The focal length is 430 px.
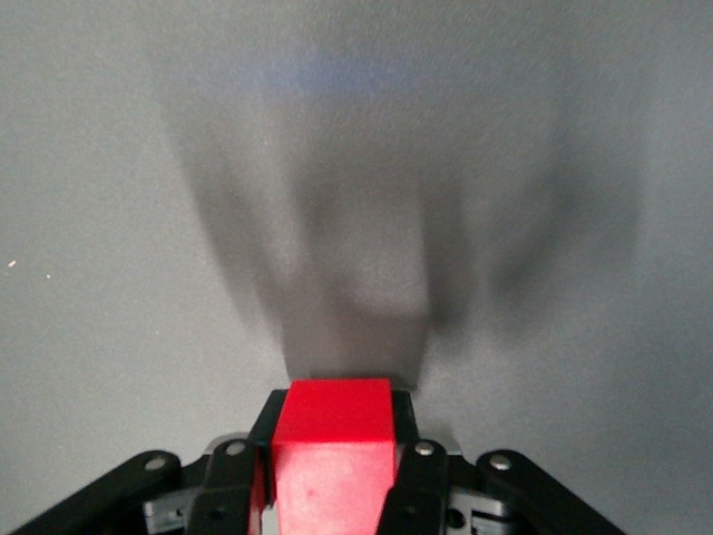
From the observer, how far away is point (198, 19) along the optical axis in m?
0.117

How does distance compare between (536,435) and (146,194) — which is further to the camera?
(536,435)

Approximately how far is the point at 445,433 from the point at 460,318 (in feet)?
0.167

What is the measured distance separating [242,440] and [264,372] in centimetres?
4.0

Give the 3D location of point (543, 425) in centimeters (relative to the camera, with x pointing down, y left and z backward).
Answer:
(5.9, -7.0, -16.2)

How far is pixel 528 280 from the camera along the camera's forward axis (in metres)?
0.140

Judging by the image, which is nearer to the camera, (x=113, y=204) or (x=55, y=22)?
(x=55, y=22)

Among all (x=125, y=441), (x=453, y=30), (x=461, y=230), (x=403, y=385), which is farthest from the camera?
(x=125, y=441)

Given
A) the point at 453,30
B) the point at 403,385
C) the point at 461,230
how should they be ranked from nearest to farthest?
the point at 453,30
the point at 461,230
the point at 403,385

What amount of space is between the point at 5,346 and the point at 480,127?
192 mm

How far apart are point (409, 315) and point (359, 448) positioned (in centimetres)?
4.8

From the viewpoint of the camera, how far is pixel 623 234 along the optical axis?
132 millimetres

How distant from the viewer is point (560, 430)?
16.3cm

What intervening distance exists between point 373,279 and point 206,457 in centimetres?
7.3

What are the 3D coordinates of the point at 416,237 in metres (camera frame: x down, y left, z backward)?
(-0.010, -0.018, -0.137)

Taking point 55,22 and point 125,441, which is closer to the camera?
point 55,22

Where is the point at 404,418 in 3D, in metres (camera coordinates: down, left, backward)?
(0.048, -0.015, -0.137)

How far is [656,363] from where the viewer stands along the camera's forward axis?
14.9 centimetres

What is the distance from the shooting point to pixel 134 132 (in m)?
0.131

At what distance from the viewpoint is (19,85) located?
0.418ft

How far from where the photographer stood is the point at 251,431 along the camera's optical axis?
0.430 ft

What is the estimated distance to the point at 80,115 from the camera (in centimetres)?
13.0

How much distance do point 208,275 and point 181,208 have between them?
0.024 m
